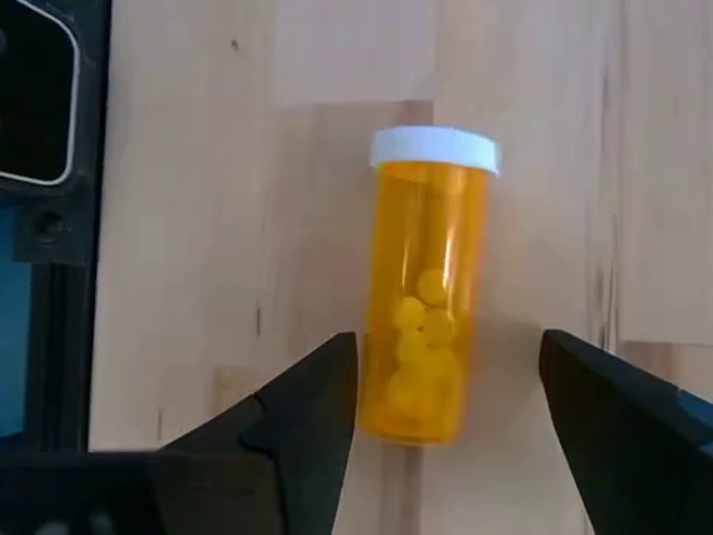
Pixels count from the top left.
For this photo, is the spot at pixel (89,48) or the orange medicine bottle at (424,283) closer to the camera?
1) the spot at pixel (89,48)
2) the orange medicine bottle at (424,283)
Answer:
2
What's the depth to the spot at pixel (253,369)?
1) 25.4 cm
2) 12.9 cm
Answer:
2
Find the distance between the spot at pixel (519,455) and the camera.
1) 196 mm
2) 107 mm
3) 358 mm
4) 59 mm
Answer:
2
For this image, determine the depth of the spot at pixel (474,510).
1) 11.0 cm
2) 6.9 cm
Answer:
1
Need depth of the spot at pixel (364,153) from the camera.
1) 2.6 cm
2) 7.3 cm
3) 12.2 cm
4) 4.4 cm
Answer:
3
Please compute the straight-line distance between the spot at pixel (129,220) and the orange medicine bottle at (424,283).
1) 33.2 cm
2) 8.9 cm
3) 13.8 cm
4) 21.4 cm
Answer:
2
